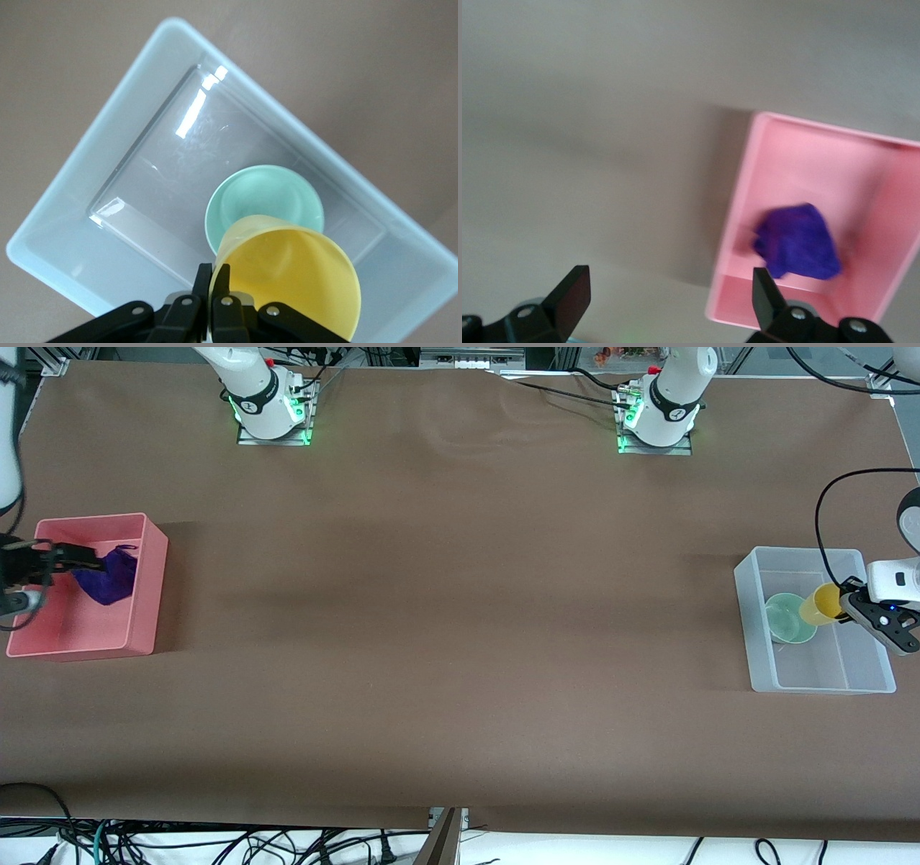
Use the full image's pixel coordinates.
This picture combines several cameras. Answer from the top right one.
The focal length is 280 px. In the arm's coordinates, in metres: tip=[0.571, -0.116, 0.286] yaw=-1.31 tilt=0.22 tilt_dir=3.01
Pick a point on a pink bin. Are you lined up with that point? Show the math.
Pink bin: at (805, 156)
Where the gripper would land: (699, 152)
Gap right in the image ≈ 0.166 m
Gap up in the image ≈ -0.005 m
Image right, in the arm's axes = (cos(yaw), sin(yaw)) = (cos(-1.31), sin(-1.31)) = (0.258, -0.966)
Image up, in the arm's axes = (-sin(yaw), cos(yaw)) = (0.966, 0.258)
Move = gap right × image right + gap up × image up = 0.166 × (0.258, -0.966) + (-0.005) × (0.966, 0.258) = (0.038, -0.162) m
Target = tip + move = (0.571, -0.116) + (0.038, -0.162) = (0.609, -0.278) m
Distance to move = √(0.038² + (-0.162)²) = 0.166 m
Lined up (within 0.02 m)? 0.166 ≥ 0.02, so no
